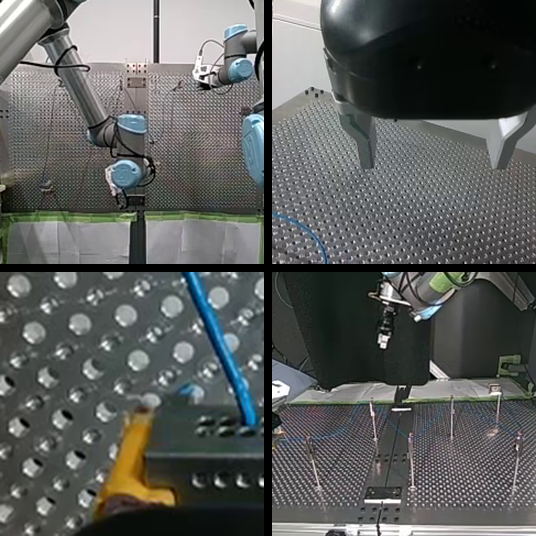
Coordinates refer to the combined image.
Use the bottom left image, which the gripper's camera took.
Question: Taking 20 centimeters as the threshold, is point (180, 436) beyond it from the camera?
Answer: nope

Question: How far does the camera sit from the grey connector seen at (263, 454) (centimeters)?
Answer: It's about 11.4 centimeters away.

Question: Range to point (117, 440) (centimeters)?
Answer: Point (117, 440) sits about 30.9 centimeters away.

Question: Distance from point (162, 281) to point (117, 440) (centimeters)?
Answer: approx 7.5 centimeters

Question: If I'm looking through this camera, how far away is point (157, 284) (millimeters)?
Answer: It's 280 millimeters away.

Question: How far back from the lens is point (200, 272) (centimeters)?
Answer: About 27.5 centimeters.

